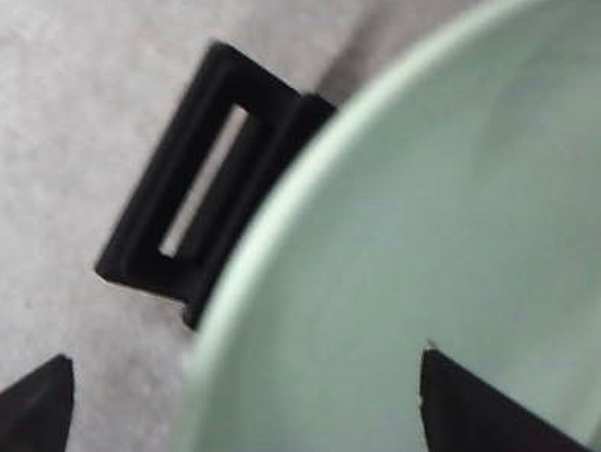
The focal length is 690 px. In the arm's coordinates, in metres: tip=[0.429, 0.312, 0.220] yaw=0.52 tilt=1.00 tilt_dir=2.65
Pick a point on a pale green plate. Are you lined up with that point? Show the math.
Pale green plate: pixel (510, 202)
Where the gripper would land if lowered vertically: (249, 376)
Gap right in the image ≈ 0.035 m
Gap up in the image ≈ 0.041 m
Image right, in the arm's axes = (cos(yaw), sin(yaw)) = (cos(0.52), sin(0.52)) = (0.868, 0.497)
Image up, in the arm's axes = (-sin(yaw), cos(yaw)) = (-0.497, 0.868)
Move = gap right · image right + gap up · image up = 0.035 · (0.868, 0.497) + 0.041 · (-0.497, 0.868) = (0.010, 0.053) m
Target = tip + move = (0.429, 0.312) + (0.010, 0.053) = (0.439, 0.365) m
Length of the move = √(0.010² + 0.053²) = 0.054 m
Lined up (within 0.02 m)? 0.054 ≥ 0.02, so no
